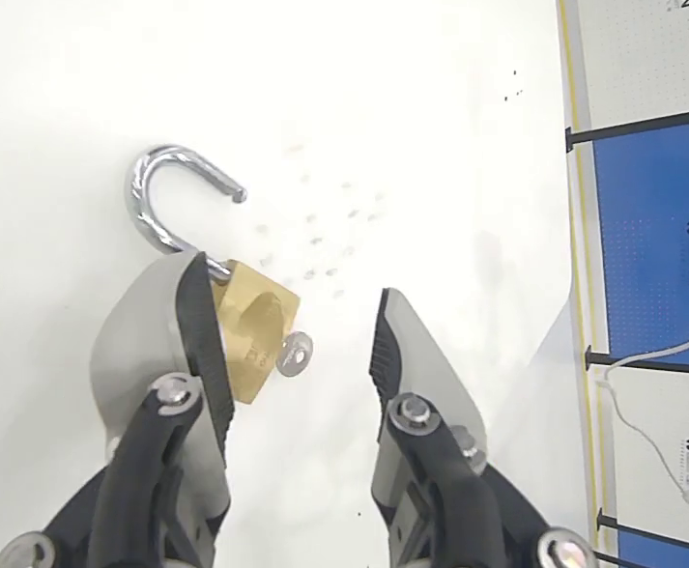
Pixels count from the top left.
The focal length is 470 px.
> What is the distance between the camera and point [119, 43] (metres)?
0.136 metres
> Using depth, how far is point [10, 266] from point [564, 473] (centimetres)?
363.4 centimetres
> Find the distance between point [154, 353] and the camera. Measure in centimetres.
8.9 centimetres
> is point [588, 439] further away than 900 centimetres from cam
no
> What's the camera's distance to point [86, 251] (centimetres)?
13.0 centimetres
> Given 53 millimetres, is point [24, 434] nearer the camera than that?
no
